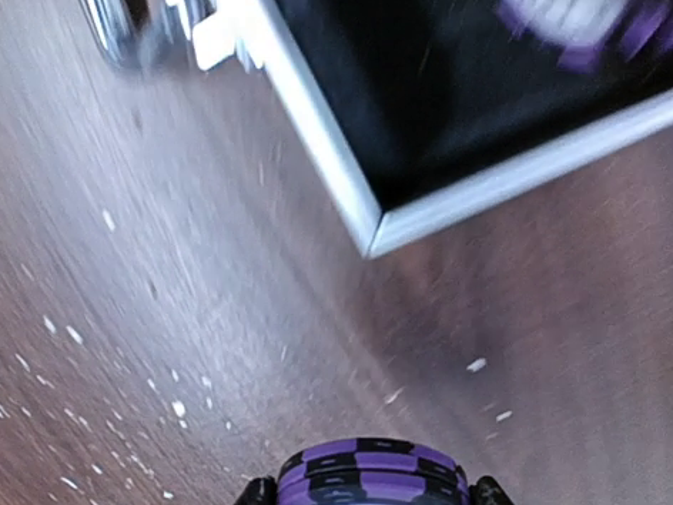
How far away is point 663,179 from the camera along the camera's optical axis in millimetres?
109

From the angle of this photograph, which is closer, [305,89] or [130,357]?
[305,89]

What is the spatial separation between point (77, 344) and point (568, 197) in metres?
0.15

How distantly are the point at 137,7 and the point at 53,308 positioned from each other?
0.304ft

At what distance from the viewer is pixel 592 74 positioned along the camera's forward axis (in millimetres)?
78

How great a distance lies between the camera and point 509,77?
8.4 cm

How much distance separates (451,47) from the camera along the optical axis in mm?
87

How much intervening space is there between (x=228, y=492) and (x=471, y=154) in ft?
0.45

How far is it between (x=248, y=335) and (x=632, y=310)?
0.11 metres

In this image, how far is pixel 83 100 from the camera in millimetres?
114

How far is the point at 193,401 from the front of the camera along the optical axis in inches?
5.53

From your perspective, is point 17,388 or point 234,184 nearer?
point 234,184

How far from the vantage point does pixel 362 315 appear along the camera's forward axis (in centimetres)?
12.7

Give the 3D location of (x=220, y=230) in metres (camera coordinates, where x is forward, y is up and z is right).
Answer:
(0.122, 0.006, -0.030)

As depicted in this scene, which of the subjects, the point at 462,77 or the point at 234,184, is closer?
the point at 462,77

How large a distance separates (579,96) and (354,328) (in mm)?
81

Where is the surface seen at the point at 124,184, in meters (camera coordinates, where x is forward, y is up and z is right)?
(0.120, 0.018, -0.057)

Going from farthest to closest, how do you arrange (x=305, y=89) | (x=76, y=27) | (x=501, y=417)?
(x=501, y=417), (x=76, y=27), (x=305, y=89)

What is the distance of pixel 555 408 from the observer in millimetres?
133

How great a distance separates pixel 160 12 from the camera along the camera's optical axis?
0.10 meters

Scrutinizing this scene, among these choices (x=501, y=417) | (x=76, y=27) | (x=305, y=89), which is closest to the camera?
(x=305, y=89)

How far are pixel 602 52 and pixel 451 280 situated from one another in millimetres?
68

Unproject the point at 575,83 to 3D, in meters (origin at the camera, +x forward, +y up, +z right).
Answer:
(0.079, 0.032, 0.045)
